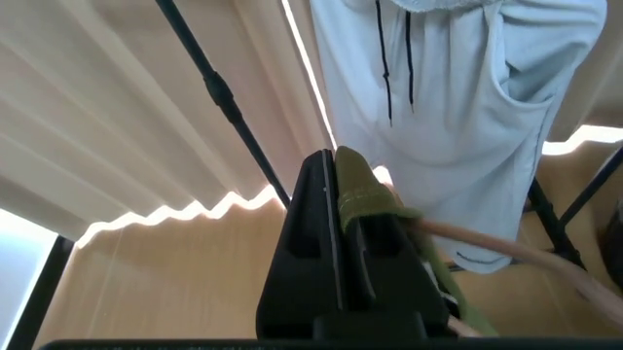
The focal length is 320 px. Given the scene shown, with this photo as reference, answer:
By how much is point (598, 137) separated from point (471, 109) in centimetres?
111.1

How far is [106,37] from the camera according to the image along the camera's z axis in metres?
0.73

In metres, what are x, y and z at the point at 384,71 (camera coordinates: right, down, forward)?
(0.120, -0.163, 0.487)

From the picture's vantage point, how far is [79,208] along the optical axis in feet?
4.34

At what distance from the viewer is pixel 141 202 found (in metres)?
1.33

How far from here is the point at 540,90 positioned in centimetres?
31.1

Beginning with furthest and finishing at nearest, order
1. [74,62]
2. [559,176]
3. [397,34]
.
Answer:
[559,176] → [74,62] → [397,34]

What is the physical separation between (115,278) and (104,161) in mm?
639

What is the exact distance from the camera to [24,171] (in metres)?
1.08

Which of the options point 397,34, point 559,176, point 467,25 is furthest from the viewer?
point 559,176

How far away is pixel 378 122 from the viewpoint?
0.61 meters

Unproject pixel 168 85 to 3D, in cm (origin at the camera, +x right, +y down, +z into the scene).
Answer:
(-36.7, -24.7, 85.2)

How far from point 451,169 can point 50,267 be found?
5.465ft

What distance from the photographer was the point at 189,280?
4.381 feet

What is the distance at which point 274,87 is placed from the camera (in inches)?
36.78

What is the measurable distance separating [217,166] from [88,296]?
35.25 inches

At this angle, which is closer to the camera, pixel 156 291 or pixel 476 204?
pixel 476 204

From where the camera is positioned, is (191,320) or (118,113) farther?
(191,320)

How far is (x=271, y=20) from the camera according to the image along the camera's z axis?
73.7 centimetres

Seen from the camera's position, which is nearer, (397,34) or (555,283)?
(397,34)

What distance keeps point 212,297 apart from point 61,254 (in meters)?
0.77

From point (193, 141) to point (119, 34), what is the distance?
1.306ft

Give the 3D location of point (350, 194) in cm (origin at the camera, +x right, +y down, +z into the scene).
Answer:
(1.3, 0.5, 9.3)
